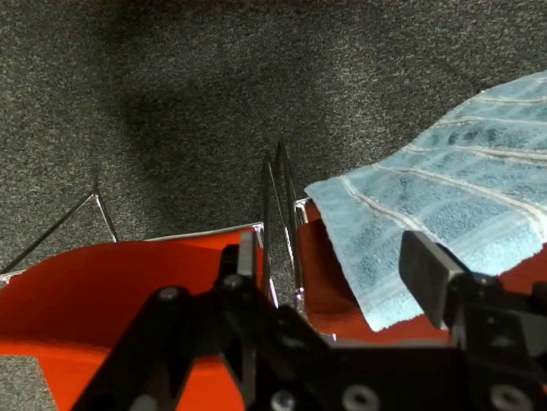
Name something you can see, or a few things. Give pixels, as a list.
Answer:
- cloth (492,172)

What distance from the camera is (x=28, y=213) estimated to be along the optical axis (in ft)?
3.434

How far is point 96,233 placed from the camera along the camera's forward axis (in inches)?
41.95

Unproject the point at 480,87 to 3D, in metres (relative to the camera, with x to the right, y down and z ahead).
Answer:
(0.481, -0.277, 0.939)

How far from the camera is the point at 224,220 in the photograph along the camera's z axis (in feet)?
3.451

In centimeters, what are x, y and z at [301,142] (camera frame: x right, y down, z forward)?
(7.0, -15.7, 98.4)

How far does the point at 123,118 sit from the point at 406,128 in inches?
27.63

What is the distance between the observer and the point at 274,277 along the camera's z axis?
1116mm

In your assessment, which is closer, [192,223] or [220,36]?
[220,36]

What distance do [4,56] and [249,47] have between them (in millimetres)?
592

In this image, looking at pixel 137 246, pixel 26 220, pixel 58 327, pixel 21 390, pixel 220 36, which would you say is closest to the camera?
pixel 58 327

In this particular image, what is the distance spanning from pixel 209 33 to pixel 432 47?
51.1 cm

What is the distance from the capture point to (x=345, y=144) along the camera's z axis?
3.234 feet

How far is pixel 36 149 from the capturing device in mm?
987

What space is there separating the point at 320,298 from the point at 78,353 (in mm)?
192

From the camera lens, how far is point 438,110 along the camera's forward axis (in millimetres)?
957

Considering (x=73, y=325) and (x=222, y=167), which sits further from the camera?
(x=222, y=167)

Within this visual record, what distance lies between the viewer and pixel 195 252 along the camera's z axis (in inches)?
20.18
